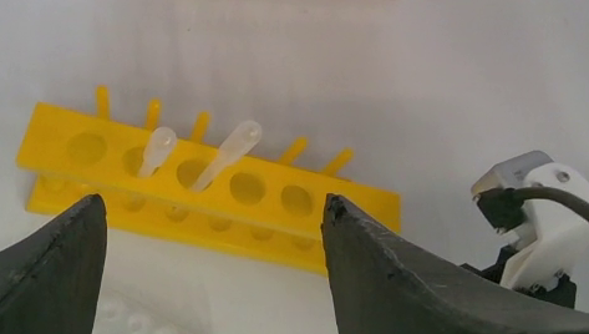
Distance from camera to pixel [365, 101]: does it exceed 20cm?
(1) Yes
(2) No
(1) Yes
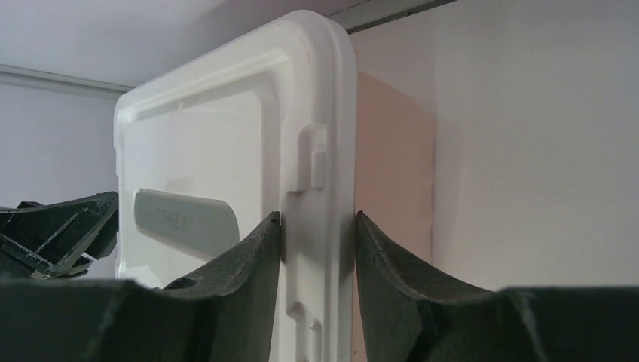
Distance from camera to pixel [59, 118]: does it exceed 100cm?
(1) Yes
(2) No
(2) No
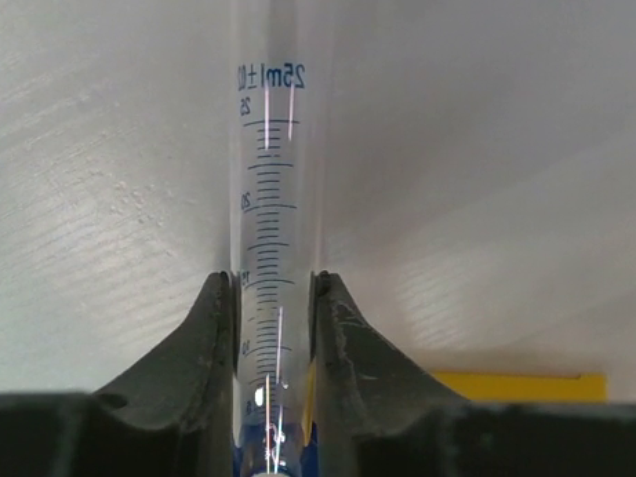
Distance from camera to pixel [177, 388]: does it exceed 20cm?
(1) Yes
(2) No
(2) No
